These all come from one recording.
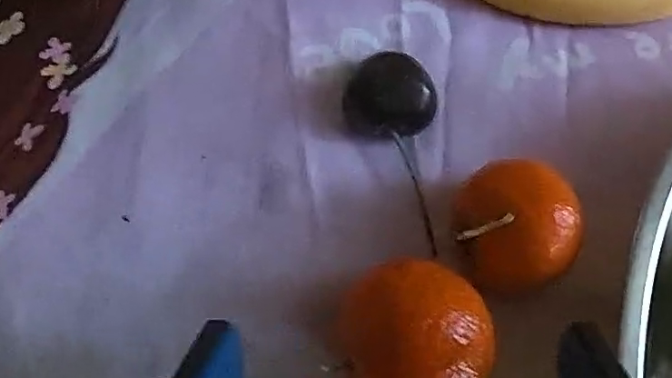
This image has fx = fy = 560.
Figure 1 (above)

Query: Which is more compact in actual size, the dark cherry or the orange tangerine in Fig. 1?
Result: The dark cherry.
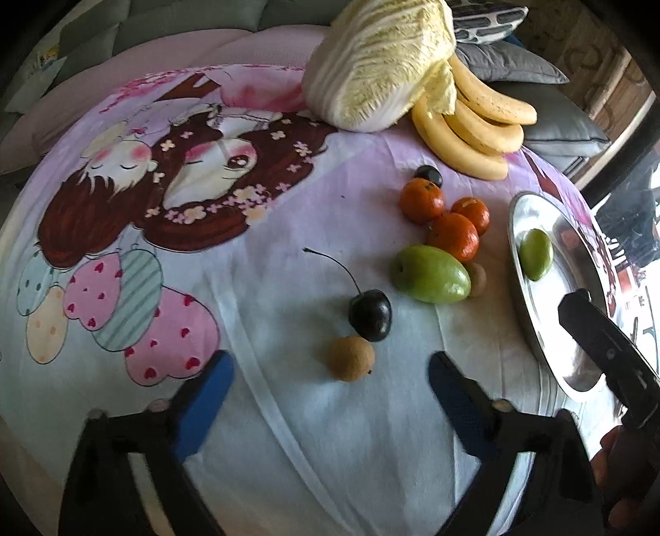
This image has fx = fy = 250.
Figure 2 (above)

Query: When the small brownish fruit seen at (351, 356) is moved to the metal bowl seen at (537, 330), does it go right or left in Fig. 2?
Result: Right.
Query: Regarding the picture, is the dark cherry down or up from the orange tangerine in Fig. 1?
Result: Up.
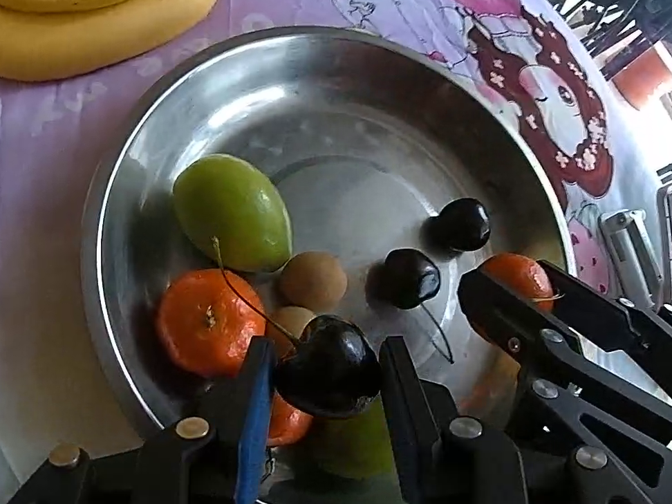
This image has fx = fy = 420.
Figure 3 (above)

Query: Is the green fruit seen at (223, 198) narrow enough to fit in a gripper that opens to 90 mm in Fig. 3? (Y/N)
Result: Y.
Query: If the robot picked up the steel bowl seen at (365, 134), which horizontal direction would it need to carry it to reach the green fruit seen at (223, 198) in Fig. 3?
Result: Left.
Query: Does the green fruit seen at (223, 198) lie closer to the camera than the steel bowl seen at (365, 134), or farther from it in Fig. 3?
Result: Closer.
